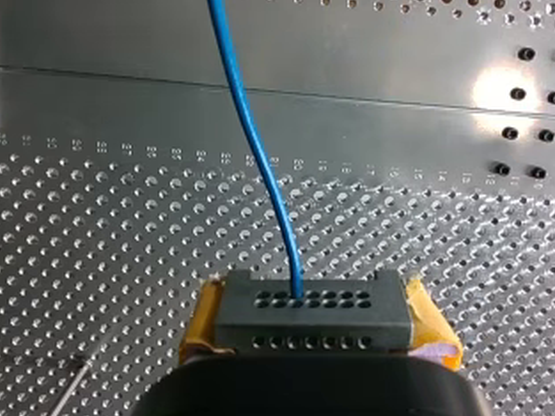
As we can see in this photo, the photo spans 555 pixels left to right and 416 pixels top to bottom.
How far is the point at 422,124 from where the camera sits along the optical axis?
1.397 feet

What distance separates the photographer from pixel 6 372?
50.5 centimetres

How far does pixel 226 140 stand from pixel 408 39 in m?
0.162

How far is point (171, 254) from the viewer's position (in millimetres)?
466

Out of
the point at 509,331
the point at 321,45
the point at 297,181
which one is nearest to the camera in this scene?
the point at 321,45

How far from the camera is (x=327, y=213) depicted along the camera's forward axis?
1.475 ft

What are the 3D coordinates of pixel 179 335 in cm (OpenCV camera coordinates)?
(-8.9, 11.6, 48.8)

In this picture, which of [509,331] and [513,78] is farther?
[509,331]

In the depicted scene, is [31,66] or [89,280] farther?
[89,280]

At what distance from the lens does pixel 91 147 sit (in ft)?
1.451

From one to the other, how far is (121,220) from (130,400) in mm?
181

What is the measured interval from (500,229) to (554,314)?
99 millimetres

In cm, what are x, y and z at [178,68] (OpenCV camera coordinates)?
(-7.7, -10.8, 42.2)

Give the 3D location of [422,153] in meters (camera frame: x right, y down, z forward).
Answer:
(0.119, -0.045, 0.432)

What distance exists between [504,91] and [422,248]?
143mm

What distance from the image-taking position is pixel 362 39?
1.345 feet

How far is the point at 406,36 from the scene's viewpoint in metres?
0.408

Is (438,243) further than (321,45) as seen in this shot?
Yes

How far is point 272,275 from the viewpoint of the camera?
0.468m

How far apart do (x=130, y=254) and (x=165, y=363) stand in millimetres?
111

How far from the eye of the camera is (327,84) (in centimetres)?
42.0

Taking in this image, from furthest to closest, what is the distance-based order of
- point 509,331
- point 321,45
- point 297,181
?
point 509,331 > point 297,181 > point 321,45

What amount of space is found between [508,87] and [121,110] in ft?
1.000
